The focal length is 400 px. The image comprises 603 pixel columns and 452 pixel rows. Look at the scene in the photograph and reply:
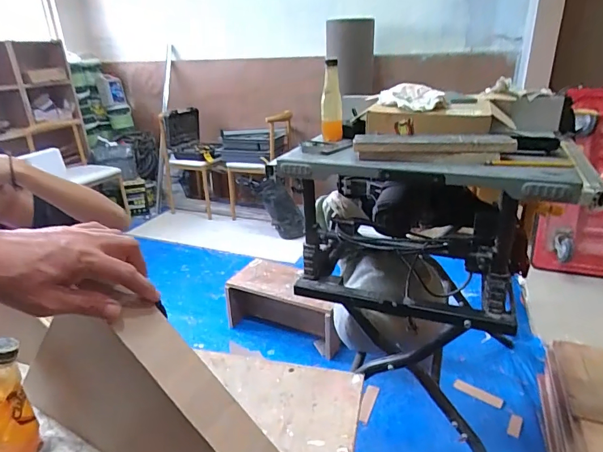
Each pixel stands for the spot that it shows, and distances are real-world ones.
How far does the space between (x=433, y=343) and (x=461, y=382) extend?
661 mm

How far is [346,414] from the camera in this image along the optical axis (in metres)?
0.595

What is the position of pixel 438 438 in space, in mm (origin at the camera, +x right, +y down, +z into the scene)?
(407, 629, 1188)

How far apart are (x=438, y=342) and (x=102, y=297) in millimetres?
713

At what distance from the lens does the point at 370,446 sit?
3.850 feet

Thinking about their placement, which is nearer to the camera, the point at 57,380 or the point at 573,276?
the point at 57,380

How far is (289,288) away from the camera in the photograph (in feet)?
5.116

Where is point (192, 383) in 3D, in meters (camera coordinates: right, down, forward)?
(-0.104, 0.151, 0.386)

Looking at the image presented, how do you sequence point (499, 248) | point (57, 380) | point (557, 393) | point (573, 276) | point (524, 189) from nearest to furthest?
point (57, 380) < point (524, 189) < point (499, 248) < point (557, 393) < point (573, 276)

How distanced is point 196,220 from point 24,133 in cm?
111.8

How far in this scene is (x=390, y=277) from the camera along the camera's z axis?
3.572 feet

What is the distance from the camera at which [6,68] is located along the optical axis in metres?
2.264

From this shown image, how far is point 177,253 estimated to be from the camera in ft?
7.578

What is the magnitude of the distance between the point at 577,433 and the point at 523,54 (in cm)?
185.5

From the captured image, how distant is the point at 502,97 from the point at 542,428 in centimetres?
98.3

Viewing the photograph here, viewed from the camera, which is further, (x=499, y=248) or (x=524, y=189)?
(x=499, y=248)

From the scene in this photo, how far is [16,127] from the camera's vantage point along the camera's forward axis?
2366mm

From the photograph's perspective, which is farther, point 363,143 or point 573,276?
point 573,276

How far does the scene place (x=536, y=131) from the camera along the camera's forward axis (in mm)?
993

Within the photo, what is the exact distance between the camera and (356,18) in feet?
7.262

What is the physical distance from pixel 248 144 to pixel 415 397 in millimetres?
1782

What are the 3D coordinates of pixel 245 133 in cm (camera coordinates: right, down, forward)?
(-35.6, -58.7, 255.8)

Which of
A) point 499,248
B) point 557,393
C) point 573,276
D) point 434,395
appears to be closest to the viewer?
point 499,248
